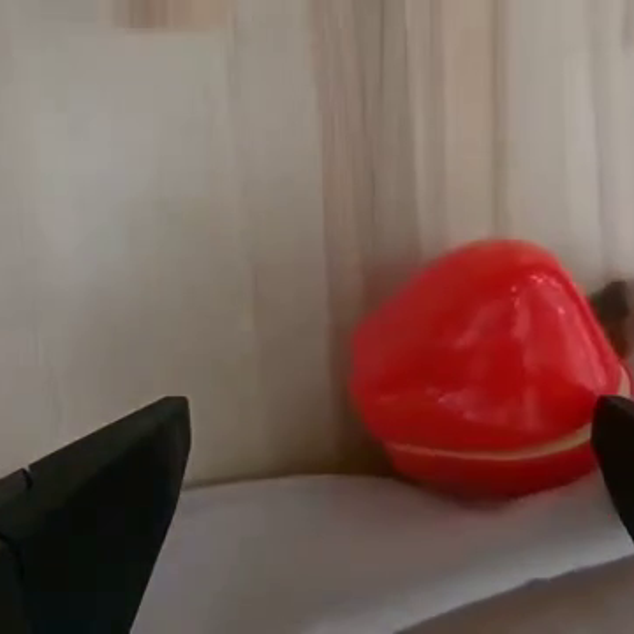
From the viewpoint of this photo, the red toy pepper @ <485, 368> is 4.8 inches away.
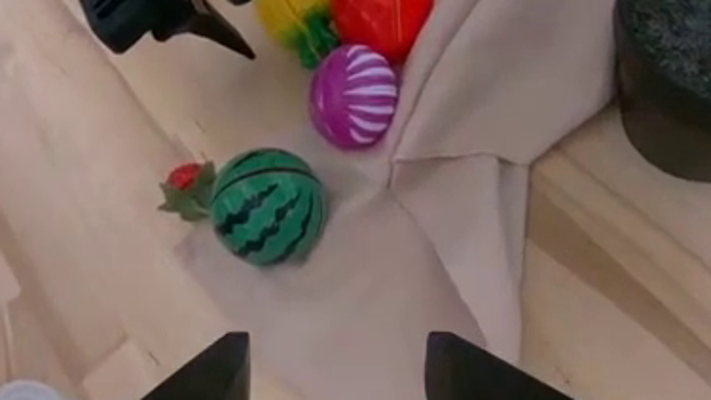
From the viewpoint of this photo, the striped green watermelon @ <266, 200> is 12.2 inches away.
